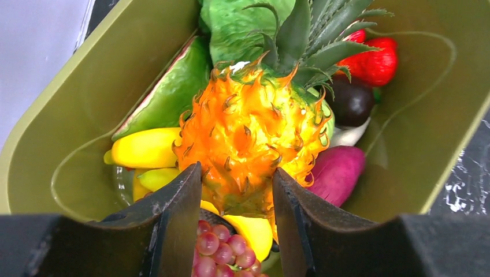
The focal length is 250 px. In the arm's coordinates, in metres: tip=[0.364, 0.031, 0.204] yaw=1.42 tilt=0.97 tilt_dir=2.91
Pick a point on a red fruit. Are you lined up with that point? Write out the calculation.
Red fruit: pixel (371, 64)
Spot straight below the gripper: (237, 172)
Gap right in the picture ≈ 0.164 m
Gap up in the picture ≈ 0.118 m
Picture right, in the arm's axes = (cos(yaw), sin(yaw)) = (cos(1.42), sin(1.42)) = (0.150, 0.989)
Picture up, in the arm's axes = (-sin(yaw), cos(yaw)) = (-0.989, 0.150)
Move = gap right * picture right + gap up * picture up = 0.164 * (0.150, 0.989) + 0.118 * (-0.989, 0.150) = (-0.092, 0.180) m
Target = tip + move = (0.364, 0.031) + (-0.092, 0.180) = (0.272, 0.211) m
Length of the move = sqrt((-0.092)^2 + 0.180^2) = 0.202 m
Lined up (within 0.02 m)? 0.202 >= 0.02, so no
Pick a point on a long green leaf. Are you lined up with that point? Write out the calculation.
Long green leaf: pixel (339, 50)
Spot straight below the gripper: (237, 172)
Gap right in the picture ≈ 0.068 m
Gap up in the picture ≈ 0.080 m
Picture right, in the arm's axes = (cos(yaw), sin(yaw)) = (cos(1.42), sin(1.42)) = (0.150, 0.989)
Picture up, in the arm's axes = (-sin(yaw), cos(yaw)) = (-0.989, 0.150)
Move = gap right * picture right + gap up * picture up = 0.068 * (0.150, 0.989) + 0.080 * (-0.989, 0.150) = (-0.069, 0.079) m
Target = tip + move = (0.364, 0.031) + (-0.069, 0.079) = (0.295, 0.110) m
Length of the move = sqrt((-0.069)^2 + 0.079^2) = 0.105 m
Lined up (within 0.02 m)? 0.105 >= 0.02, so no
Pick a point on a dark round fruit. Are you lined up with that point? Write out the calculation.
Dark round fruit: pixel (352, 103)
Spot straight below the gripper: (237, 172)
Gap right in the picture ≈ 0.137 m
Gap up in the picture ≈ 0.071 m
Picture right, in the arm's axes = (cos(yaw), sin(yaw)) = (cos(1.42), sin(1.42)) = (0.150, 0.989)
Picture up, in the arm's axes = (-sin(yaw), cos(yaw)) = (-0.989, 0.150)
Move = gap right * picture right + gap up * picture up = 0.137 * (0.150, 0.989) + 0.071 * (-0.989, 0.150) = (-0.050, 0.146) m
Target = tip + move = (0.364, 0.031) + (-0.050, 0.146) = (0.314, 0.177) m
Length of the move = sqrt((-0.050)^2 + 0.146^2) = 0.154 m
Lined up (within 0.02 m)? 0.154 >= 0.02, so no
